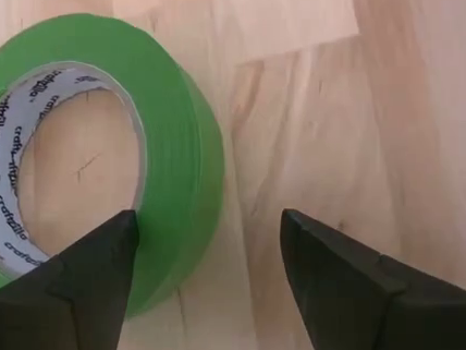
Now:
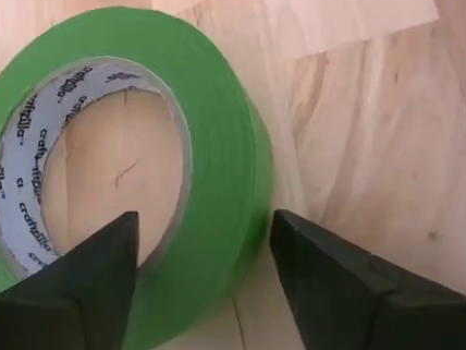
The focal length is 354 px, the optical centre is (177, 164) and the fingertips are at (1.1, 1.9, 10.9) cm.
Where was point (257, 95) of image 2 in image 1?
[202, 96]
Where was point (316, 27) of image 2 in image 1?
[255, 36]
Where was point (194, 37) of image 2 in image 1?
[151, 46]
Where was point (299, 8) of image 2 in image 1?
[242, 17]
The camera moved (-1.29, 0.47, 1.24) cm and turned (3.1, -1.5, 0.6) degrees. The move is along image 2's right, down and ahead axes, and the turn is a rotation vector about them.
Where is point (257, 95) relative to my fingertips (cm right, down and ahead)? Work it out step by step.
Match in image 1: (202, 96)
Lens distortion: small
Corrected for the turn = (202, 96) rotated by (-3.1, 1.5, -0.6) degrees = (210, 115)
Parallax in x = 210 - 257 = -47 px
Pixels from centre = 210 - 177 = 33 px
Depth = (focal length * move right - pixels from centre * move ahead) / parallax = (354 * (-1.29) - 33 * 1.24) / (-47) = (-456.66 - 40.92) / (-47) = -497.58 / (-47) = 10.6 cm
Right of the camera = (x - centre x) * depth / focal length = (257 - 177) * 10.6 / 354 = 2.4 cm
Down from the camera = (y - centre y) * depth / focal length = (95 - 164) * 10.6 / 354 = -2.1 cm
From the fingertips = (right, down, depth) - fingertips = (2.4, -2.1, 10.6) - (1.1, 1.9, 10.9) = (1.3, -4.0, -0.3) cm
Is that point where the fingertips would close? no
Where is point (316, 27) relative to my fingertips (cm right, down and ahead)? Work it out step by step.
Match in image 1: (255, 36)
Lens distortion: small
Corrected for the turn = (255, 36) rotated by (-3.1, 1.5, -0.6) degrees = (262, 56)
Parallax in x = 262 - 316 = -54 px
Pixels from centre = 262 - 177 = 85 px
Depth = (focal length * move right - pixels from centre * move ahead) / parallax = (354 * (-1.29) - 85 * 1.24) / (-54) = (-456.66 - 105.4) / (-54) = -562.06 / (-54) = 10.4 cm
Right of the camera = (x - centre x) * depth / focal length = (316 - 177) * 10.4 / 354 = 4.1 cm
Down from the camera = (y - centre y) * depth / focal length = (27 - 164) * 10.4 / 354 = -4.0 cm
From the fingertips = (right, down, depth) - fingertips = (4.1, -4.0, 10.4) - (1.1, 1.9, 10.9) = (3.0, -5.9, -0.5) cm
Is that point where the fingertips would close? no
